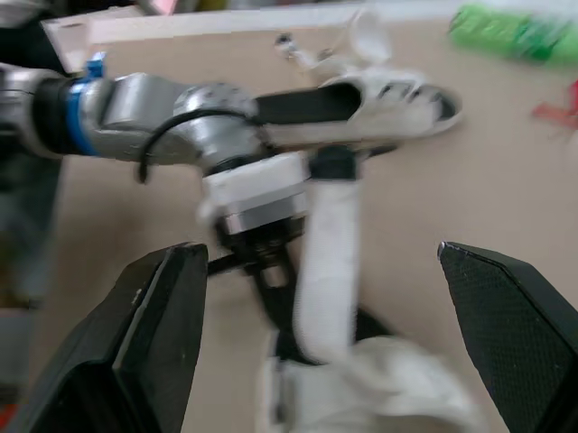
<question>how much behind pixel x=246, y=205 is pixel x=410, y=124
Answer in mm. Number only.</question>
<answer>224</answer>
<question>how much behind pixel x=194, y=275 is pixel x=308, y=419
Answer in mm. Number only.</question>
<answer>91</answer>
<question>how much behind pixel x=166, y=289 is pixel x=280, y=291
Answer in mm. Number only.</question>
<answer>145</answer>
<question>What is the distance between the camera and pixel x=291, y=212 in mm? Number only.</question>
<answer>201</answer>
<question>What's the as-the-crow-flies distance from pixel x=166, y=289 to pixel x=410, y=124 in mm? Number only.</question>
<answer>406</answer>
